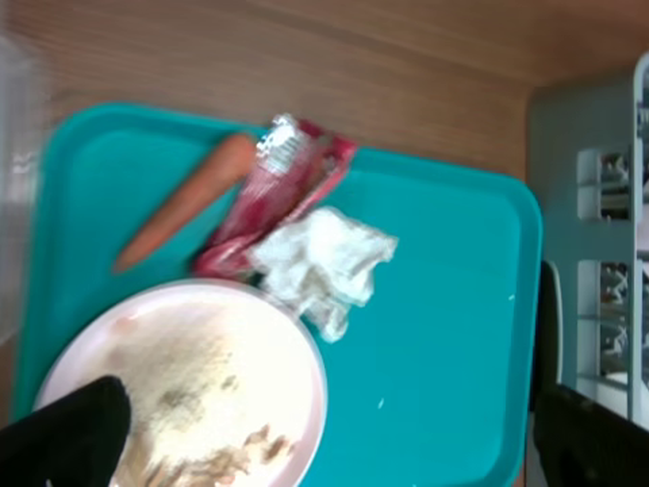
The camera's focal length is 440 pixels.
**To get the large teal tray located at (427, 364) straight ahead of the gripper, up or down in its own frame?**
Shift down.

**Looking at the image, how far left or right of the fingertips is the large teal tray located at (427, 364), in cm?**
Approximately 8.4cm to the right.

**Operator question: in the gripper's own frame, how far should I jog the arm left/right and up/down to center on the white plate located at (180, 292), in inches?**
The gripper should go 4.0in to the left and 3.3in down.

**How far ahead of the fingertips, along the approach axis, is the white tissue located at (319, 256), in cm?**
Roughly 19.8cm ahead of the tips.

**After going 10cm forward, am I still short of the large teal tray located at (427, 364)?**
Yes.

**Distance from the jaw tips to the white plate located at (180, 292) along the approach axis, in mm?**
That'd be 175mm.

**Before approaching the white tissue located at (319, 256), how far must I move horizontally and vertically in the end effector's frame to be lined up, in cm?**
Move 0.9cm to the left and 6.8cm down.

